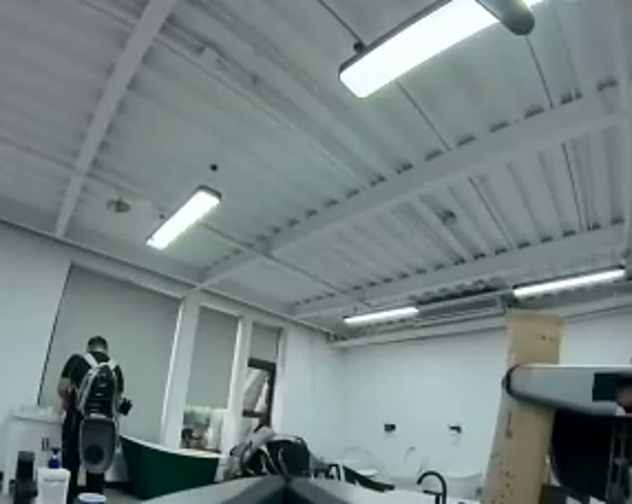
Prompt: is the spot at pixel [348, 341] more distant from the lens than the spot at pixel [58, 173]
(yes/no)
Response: Yes

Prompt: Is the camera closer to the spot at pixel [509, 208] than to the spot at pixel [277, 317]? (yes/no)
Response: Yes

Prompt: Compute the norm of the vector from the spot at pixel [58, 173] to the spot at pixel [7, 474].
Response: 9.4ft

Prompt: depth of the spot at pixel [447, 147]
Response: 7.6ft

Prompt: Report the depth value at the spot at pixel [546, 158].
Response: 7.4ft

